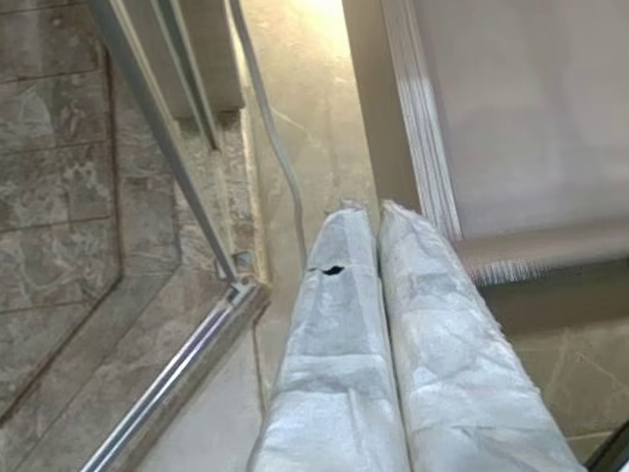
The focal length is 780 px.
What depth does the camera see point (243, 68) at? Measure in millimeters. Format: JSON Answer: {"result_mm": 833}
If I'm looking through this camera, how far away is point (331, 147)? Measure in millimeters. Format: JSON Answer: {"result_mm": 813}
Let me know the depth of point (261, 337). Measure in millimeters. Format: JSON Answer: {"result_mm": 757}
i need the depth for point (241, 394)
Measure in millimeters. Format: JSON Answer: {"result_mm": 734}
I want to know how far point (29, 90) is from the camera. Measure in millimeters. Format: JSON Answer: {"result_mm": 805}
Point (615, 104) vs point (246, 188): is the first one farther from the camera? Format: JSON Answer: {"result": false}
